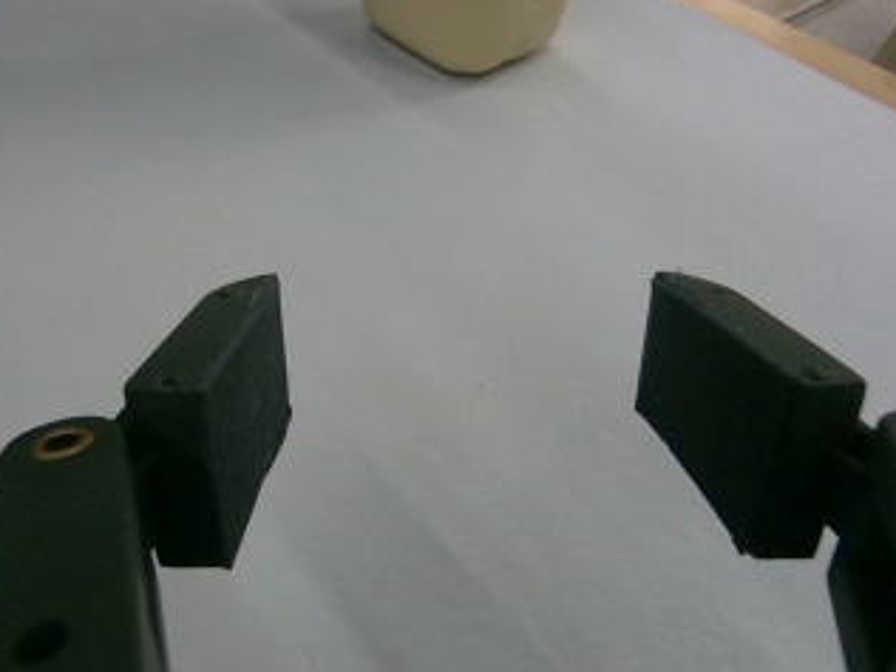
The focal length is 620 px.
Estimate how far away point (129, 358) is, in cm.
18.0
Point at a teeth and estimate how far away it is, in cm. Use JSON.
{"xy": [469, 29], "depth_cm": 27.4}
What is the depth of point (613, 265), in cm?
22.8
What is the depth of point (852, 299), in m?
0.232
